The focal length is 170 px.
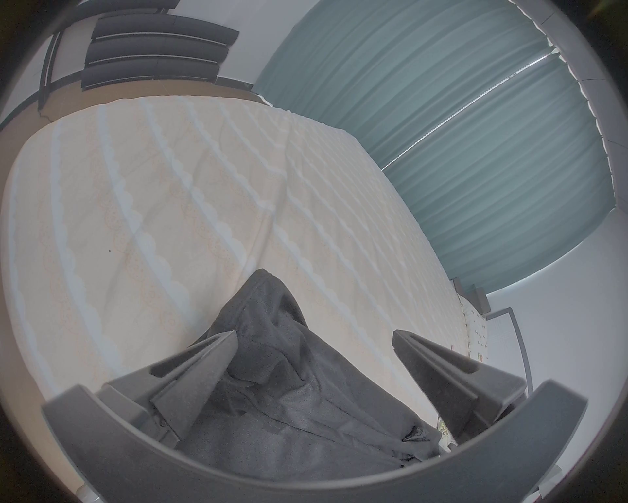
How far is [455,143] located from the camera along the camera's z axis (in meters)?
0.92

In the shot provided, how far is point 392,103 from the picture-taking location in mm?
999

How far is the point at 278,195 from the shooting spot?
0.26m

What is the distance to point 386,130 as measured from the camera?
3.735ft

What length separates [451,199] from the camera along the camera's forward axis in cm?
113.8

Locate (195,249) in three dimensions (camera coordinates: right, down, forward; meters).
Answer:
(-0.117, -0.002, 0.148)

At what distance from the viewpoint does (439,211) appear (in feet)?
4.06

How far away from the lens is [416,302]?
0.45m

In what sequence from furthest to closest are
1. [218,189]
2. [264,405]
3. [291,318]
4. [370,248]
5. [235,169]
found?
[370,248], [235,169], [218,189], [291,318], [264,405]

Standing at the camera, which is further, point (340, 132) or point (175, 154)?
point (340, 132)

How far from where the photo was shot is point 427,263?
0.77m

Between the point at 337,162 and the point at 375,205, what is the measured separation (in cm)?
19.4

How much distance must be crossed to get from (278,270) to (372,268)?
0.742ft

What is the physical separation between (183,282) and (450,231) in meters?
1.77

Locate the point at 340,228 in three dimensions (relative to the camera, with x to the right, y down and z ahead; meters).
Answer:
(0.054, -0.046, 0.335)

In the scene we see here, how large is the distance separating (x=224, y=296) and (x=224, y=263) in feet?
0.11

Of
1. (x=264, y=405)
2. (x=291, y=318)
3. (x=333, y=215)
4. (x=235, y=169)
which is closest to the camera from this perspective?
(x=264, y=405)

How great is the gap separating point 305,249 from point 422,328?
0.43m

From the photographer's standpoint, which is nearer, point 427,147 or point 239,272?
point 239,272

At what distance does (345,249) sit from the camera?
316mm

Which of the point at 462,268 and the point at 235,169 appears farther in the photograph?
the point at 462,268

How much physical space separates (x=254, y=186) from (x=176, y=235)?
0.14 meters

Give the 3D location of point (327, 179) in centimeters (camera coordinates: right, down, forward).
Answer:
(3.7, -18.0, 40.8)
